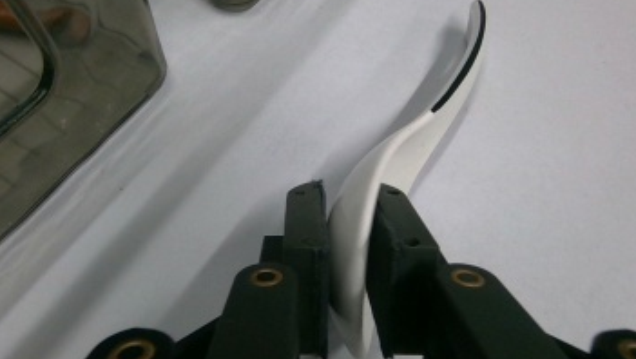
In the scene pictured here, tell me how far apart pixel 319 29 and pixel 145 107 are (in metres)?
0.071

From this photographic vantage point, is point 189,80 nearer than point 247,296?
No

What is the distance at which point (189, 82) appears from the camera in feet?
0.444

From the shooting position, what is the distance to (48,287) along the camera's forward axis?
0.338 feet

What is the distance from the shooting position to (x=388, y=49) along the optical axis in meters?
0.153

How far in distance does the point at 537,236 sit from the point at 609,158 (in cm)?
4.7

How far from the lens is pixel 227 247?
11.4 cm

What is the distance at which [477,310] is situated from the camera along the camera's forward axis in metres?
0.061

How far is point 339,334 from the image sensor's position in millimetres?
93

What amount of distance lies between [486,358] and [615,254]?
0.360 feet

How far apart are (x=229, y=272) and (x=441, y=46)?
118 mm

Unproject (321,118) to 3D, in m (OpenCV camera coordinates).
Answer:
(0.001, -0.021, 0.136)

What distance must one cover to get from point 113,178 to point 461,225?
0.110m

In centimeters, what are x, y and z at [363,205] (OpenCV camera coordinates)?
(1.0, 0.6, 9.0)

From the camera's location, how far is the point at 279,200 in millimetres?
122

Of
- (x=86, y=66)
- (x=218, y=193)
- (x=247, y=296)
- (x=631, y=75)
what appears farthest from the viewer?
(x=631, y=75)

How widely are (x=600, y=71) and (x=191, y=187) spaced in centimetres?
16.7

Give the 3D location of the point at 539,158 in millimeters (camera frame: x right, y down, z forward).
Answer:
(79, -7, 142)

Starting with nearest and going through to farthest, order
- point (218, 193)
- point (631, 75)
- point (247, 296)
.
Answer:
1. point (247, 296)
2. point (218, 193)
3. point (631, 75)

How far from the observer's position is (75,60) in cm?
9.4

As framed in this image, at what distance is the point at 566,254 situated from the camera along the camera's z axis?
0.129 metres

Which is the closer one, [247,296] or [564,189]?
[247,296]

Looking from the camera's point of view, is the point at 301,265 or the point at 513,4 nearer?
the point at 301,265
